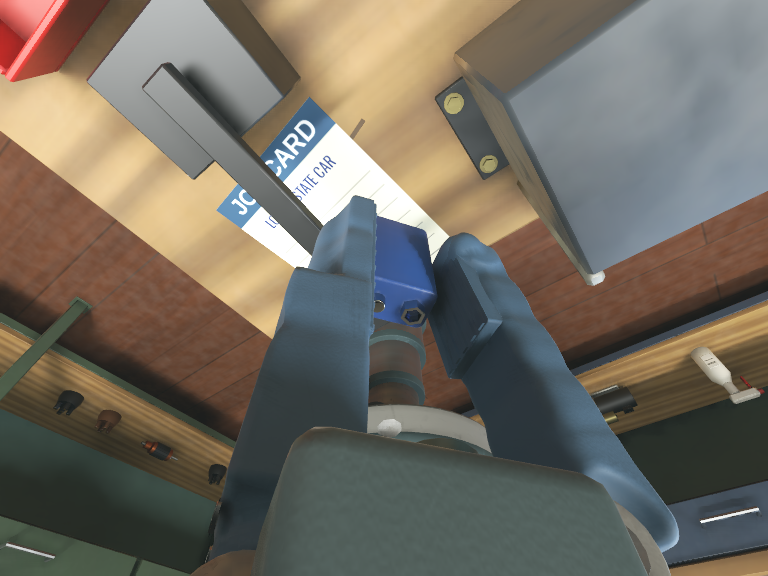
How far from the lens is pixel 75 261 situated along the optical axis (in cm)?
127.5

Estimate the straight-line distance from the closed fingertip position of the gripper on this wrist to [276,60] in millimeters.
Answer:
119

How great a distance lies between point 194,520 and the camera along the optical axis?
6.244 feet

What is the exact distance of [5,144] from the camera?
1.04 m

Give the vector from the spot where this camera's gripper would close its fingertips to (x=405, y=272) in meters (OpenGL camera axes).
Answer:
(0.014, -0.014, 0.018)

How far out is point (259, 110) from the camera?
0.18 metres

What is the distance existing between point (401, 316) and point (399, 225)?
0.151 ft

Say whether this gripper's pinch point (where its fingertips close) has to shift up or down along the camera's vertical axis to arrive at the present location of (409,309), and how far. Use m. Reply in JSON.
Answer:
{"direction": "down", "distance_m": 0.027}

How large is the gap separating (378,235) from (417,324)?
0.122 feet

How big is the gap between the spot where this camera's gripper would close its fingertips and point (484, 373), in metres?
0.07

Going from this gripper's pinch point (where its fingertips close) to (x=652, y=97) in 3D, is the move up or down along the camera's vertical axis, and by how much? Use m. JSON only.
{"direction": "up", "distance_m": 0.042}

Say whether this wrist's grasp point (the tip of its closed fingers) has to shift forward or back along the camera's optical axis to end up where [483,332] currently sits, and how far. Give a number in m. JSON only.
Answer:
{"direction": "back", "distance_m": 0.038}

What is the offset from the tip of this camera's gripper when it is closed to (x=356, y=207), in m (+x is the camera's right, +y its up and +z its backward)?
(-0.003, 0.008, 0.020)

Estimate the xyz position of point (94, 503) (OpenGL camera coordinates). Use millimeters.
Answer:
(-1225, -912, -1610)

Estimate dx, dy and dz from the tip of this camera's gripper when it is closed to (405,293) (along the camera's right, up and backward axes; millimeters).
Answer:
(14, -22, 22)

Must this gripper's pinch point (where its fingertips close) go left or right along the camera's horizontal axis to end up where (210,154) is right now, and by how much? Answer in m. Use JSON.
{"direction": "left", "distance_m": 0.076}

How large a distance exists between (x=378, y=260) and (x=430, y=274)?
0.02 m

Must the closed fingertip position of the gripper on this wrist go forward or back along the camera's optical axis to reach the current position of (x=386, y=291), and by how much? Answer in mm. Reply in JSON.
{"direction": "back", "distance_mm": 22}

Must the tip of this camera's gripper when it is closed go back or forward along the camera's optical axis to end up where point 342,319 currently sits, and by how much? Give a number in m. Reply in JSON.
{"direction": "back", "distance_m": 0.066}

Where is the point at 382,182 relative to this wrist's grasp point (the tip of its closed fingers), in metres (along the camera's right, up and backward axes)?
(0.006, 0.052, -0.109)
